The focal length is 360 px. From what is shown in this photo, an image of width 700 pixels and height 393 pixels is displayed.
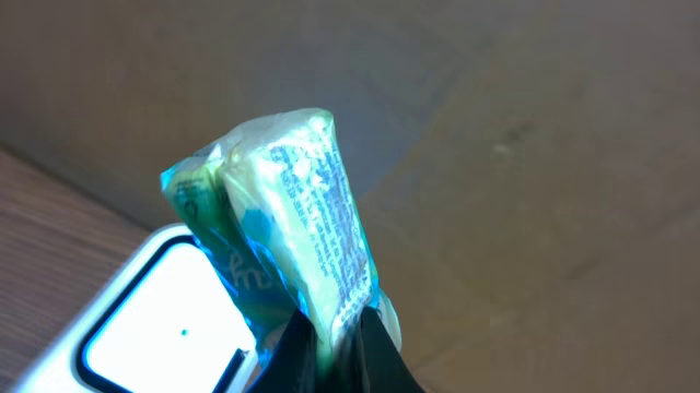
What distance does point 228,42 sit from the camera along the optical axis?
0.194m

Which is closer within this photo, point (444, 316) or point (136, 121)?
point (136, 121)

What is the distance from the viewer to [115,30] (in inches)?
8.12

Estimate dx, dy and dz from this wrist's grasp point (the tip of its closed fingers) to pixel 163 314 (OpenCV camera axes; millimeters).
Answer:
(-94, 27, 87)

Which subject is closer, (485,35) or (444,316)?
(485,35)

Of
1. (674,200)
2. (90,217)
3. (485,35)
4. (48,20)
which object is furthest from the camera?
(90,217)

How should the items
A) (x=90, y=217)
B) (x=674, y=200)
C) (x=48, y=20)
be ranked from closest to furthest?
(x=674, y=200)
(x=48, y=20)
(x=90, y=217)

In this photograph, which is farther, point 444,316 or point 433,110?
point 444,316

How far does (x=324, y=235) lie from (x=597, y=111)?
0.162m

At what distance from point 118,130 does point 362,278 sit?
0.787 feet

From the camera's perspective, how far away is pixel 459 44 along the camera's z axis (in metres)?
0.167

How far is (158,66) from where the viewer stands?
8.41 inches

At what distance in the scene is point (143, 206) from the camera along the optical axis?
11.31 inches

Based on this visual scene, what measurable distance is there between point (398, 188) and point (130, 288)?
15.8cm

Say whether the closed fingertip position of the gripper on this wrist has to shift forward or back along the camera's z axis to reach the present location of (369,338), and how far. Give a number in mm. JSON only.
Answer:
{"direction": "back", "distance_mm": 22}

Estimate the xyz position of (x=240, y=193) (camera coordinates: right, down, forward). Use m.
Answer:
(-0.021, 0.000, 0.071)

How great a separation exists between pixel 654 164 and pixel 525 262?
0.295 feet

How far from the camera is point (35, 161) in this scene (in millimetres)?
279

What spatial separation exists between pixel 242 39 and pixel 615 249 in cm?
24.8

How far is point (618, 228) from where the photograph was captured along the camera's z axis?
0.203 metres

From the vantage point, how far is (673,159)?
175 millimetres

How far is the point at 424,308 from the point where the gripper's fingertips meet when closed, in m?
0.204

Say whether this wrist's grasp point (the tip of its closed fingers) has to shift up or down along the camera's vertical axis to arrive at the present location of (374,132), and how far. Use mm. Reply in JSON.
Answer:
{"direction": "up", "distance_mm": 71}

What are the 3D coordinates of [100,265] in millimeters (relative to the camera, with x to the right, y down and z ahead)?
(-177, 51, 252)

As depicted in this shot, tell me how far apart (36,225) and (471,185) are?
0.298 m

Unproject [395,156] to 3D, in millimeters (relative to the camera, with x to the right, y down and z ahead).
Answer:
(29, -23, 210)

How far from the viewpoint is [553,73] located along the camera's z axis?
0.540 feet
